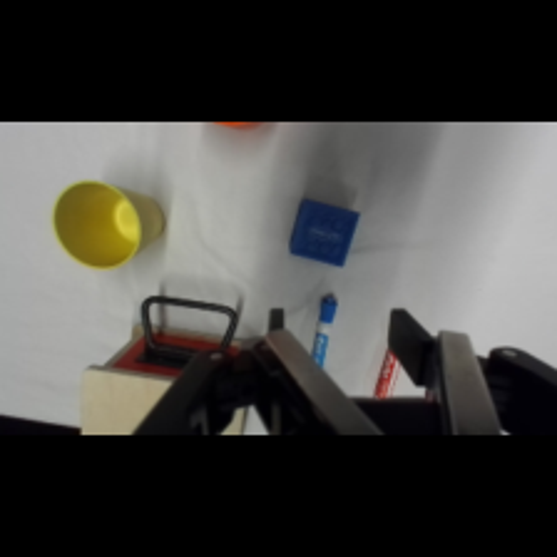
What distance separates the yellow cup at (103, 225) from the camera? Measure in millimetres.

Roughly 321 millimetres.

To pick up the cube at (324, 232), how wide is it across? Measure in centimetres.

Roughly 5.7 centimetres.

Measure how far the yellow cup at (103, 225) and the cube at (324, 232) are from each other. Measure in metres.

Roughly 0.234 metres.

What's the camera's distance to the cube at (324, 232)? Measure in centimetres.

Roughly 28.3 centimetres.

